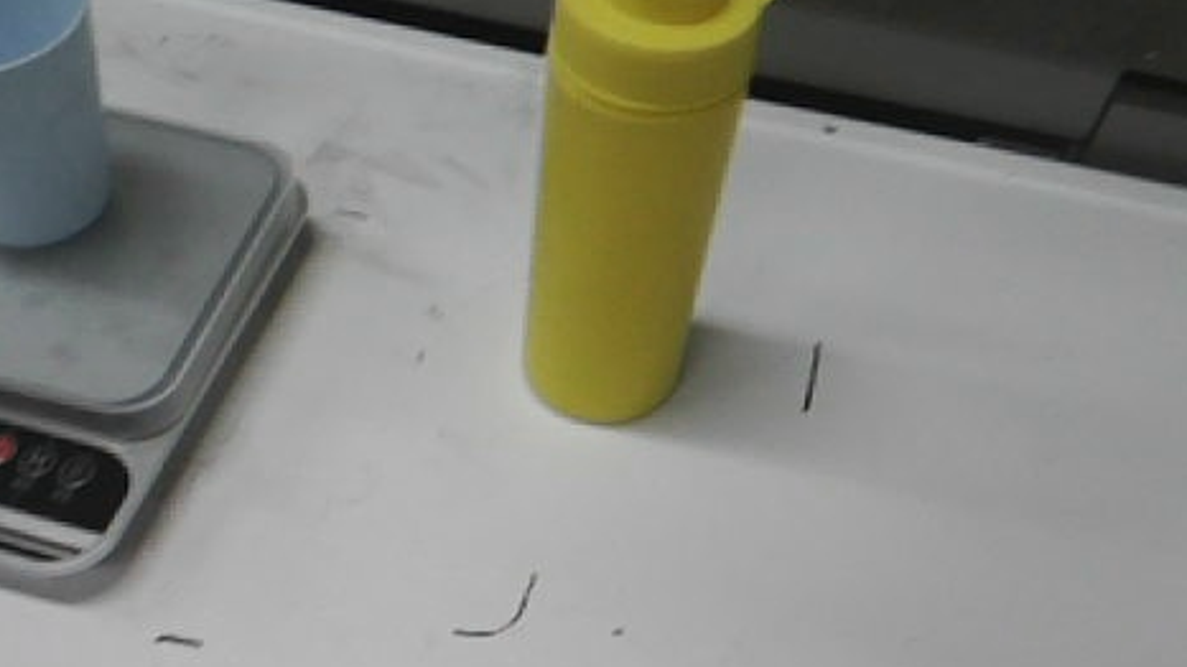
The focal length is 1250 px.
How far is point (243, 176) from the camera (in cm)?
50.1
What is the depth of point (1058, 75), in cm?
56.6
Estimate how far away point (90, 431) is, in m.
0.442
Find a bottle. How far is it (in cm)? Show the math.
Location: (630, 184)
Endpoints: (544, 125), (724, 182)
Span in pixels = √((724 − 544)² + (182 − 125)²) = 189 px
Actual span ≈ 6.1 cm
Depth = focal length × actual span ÷ span in pixels = 1250 × 6.1 ÷ 189 = 40.3 cm
